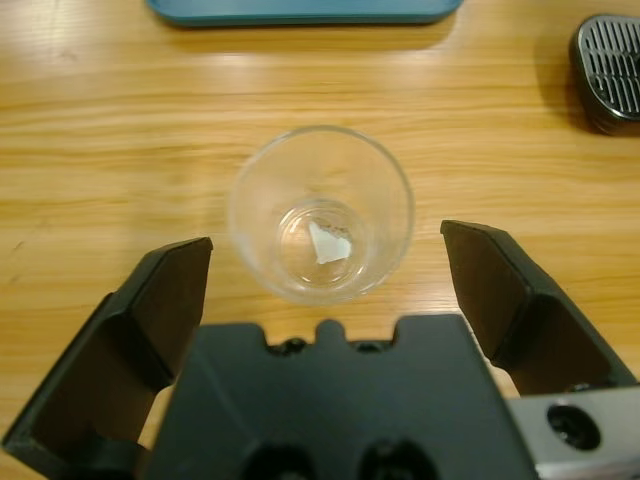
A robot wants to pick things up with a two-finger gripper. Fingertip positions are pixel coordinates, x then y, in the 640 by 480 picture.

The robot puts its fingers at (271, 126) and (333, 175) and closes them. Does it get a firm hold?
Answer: Yes

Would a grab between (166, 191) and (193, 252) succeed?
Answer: No

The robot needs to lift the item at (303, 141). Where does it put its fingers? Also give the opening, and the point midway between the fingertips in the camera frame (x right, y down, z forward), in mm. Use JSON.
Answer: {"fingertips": [[226, 160], [327, 190]], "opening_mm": 62, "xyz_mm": [-29, -49, 173]}

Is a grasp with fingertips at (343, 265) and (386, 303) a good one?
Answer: Yes

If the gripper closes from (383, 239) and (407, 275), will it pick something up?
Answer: Yes

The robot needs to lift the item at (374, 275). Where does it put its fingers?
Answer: [[336, 252], [401, 311]]

